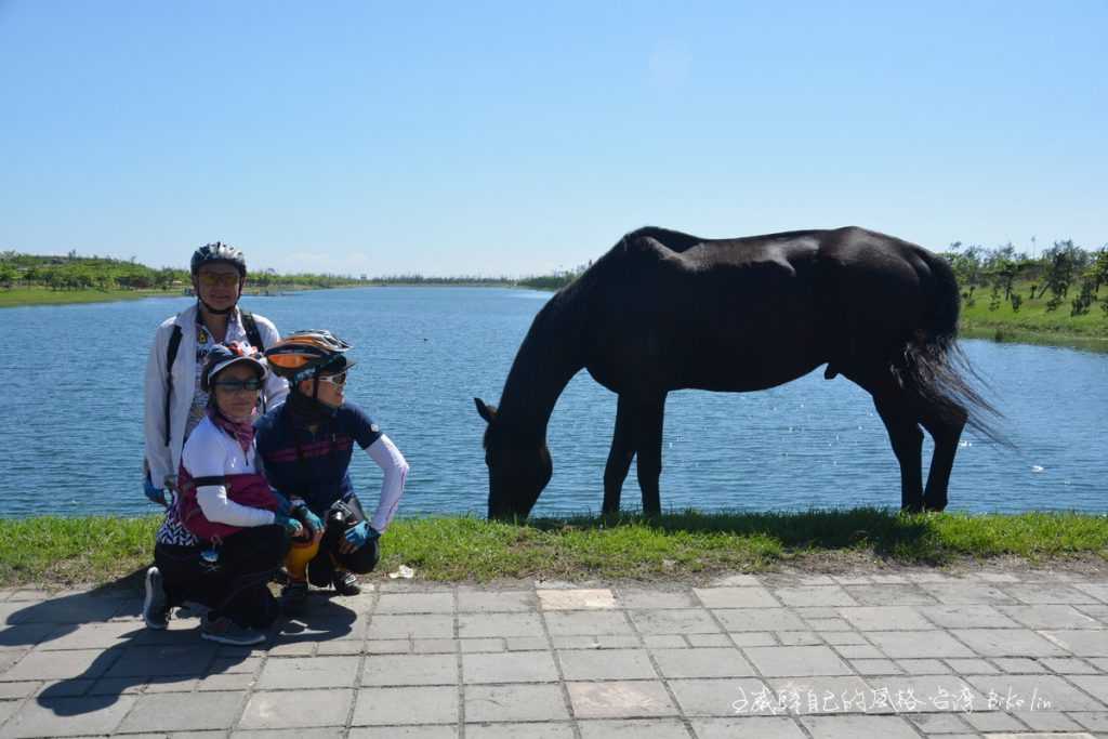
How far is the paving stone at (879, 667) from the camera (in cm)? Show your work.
Edge pixels: (851, 668), (900, 667)
Actual span ~ 20.6 cm
Span in pixels = sqrt((900 - 851)**2 + (668 - 667)**2) = 49 px
Focal length ~ 900 px
Depth = focal length * actual span / span in pixels = 900 * 20.6 / 49 = 378.4 cm
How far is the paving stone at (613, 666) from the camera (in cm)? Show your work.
Edge pixels: (560, 665), (651, 664)
Actual span ~ 38.7 cm
Span in pixels = sqrt((651 - 560)**2 + (665 - 664)**2) = 91 px
Depth = focal length * actual span / span in pixels = 900 * 38.7 / 91 = 382.7 cm
